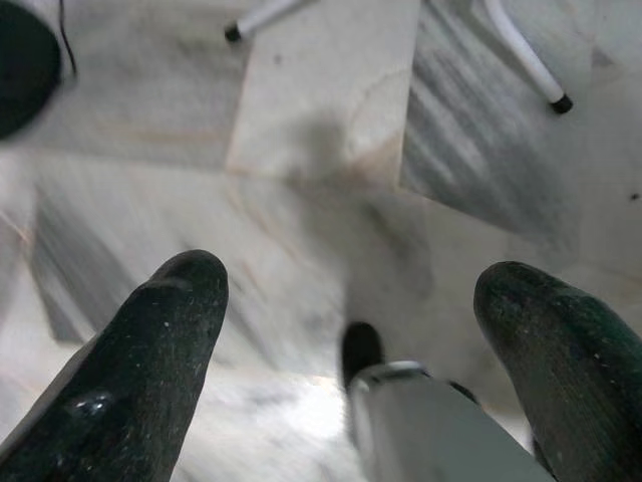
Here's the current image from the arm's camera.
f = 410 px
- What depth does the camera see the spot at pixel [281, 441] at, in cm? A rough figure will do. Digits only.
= 62
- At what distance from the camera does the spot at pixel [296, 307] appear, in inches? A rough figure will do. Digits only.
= 25
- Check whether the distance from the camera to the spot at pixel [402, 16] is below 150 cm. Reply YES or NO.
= YES
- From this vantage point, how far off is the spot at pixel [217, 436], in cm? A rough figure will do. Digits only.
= 62
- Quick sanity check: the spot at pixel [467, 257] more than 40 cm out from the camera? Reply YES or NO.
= YES
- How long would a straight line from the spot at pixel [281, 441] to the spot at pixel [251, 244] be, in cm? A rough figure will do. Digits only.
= 30
